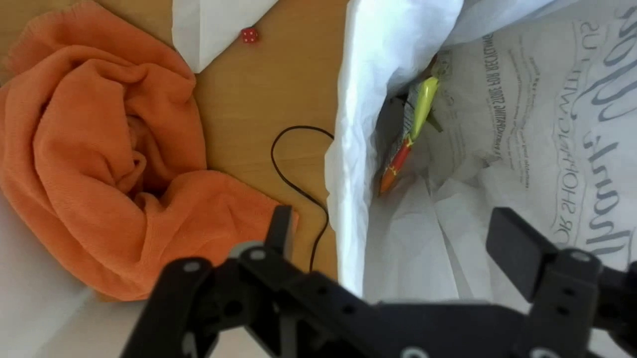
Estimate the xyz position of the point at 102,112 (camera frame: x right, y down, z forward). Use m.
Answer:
(-0.234, -0.073, 0.391)

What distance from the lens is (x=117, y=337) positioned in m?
0.556

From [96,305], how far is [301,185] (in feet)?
1.363

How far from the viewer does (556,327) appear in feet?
0.250

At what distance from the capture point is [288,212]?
149mm

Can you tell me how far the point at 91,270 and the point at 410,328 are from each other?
446 millimetres

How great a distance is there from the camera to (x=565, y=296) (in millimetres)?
89

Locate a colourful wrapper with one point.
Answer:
(408, 134)

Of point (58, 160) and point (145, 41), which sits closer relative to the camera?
point (58, 160)

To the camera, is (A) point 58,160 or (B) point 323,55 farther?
(B) point 323,55

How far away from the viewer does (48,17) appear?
42.0 centimetres

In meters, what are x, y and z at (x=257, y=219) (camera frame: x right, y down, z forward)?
(-0.087, 0.053, 0.493)

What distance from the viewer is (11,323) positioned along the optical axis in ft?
1.618

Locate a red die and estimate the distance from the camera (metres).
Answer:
(249, 35), 0.417 metres

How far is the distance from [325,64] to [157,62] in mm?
198

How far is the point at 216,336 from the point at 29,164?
381 mm

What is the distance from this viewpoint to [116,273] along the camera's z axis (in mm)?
389

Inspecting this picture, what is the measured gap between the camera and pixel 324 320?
8.1cm

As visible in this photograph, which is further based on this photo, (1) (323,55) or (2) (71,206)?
(1) (323,55)
